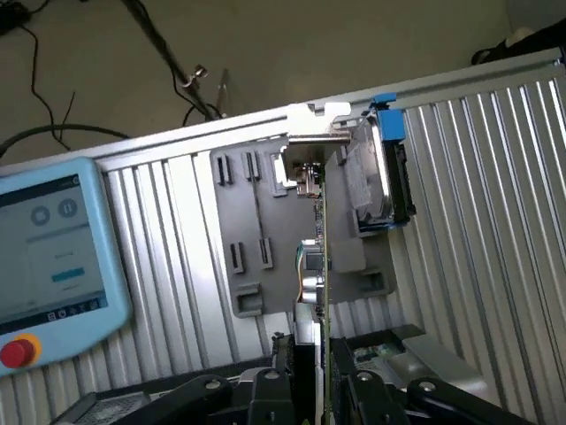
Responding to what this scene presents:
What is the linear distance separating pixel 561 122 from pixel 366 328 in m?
0.375

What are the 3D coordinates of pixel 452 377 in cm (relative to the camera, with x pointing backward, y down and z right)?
(-28.2, 13.2, 13.9)

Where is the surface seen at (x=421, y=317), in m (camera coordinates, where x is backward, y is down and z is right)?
(-0.442, 0.128, 0.177)

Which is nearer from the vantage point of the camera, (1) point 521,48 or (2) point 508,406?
(2) point 508,406

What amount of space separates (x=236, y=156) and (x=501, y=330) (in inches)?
15.98

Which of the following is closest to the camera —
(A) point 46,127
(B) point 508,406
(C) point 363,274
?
(C) point 363,274

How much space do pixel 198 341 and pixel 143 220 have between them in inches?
6.70

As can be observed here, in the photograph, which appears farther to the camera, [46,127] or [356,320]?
[46,127]

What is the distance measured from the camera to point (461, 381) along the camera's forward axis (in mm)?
276

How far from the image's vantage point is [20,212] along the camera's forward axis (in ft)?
1.365

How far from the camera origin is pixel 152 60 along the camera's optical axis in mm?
1330

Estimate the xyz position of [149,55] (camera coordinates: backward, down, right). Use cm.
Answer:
(-133.2, -62.2, -51.1)

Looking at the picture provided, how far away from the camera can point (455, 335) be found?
44.1 cm

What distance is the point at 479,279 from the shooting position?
44.4 centimetres

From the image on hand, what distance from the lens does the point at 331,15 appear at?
133.7 centimetres

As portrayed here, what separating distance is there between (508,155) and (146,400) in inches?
21.62

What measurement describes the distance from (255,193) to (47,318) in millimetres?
287

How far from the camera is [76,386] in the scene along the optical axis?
434mm

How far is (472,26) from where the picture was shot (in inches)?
52.28

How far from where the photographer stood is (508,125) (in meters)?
0.455

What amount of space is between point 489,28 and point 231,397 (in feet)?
5.454

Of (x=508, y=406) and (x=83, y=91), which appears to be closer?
(x=508, y=406)

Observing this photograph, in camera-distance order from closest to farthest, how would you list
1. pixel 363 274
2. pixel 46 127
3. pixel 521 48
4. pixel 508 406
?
1. pixel 363 274
2. pixel 508 406
3. pixel 46 127
4. pixel 521 48
